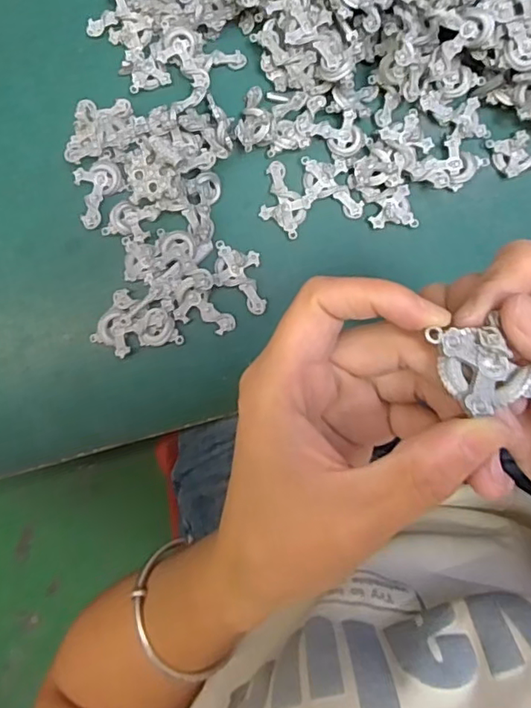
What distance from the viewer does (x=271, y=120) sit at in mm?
330

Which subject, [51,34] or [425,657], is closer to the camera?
[425,657]

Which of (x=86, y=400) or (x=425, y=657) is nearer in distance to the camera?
(x=425, y=657)

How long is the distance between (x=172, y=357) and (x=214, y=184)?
0.380ft

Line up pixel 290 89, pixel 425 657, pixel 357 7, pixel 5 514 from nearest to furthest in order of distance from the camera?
pixel 425 657 < pixel 357 7 < pixel 290 89 < pixel 5 514

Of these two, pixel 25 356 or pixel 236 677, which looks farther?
pixel 25 356

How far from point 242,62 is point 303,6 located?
53mm

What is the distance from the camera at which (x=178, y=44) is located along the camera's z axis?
32.5cm

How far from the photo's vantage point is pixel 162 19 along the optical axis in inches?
12.80

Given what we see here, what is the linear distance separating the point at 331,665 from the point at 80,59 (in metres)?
0.37

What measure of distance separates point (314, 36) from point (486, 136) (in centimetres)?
13.3

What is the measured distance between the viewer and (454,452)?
17.0cm

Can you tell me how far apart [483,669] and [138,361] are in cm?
22.3

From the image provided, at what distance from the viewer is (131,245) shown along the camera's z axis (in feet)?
1.12

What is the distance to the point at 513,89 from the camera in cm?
33.6

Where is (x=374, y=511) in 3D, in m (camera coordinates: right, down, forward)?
(0.031, 0.043, 0.179)

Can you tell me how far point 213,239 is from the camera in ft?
1.14

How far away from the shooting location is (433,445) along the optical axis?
0.560ft

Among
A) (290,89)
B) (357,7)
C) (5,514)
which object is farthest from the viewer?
(5,514)

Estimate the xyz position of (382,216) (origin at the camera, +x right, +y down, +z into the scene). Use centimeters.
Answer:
(7.5, -9.2, 35.2)

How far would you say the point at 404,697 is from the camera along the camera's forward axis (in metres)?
0.26

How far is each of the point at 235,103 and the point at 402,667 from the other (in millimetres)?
314

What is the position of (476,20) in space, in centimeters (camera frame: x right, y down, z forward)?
(12.7, -20.1, 30.6)
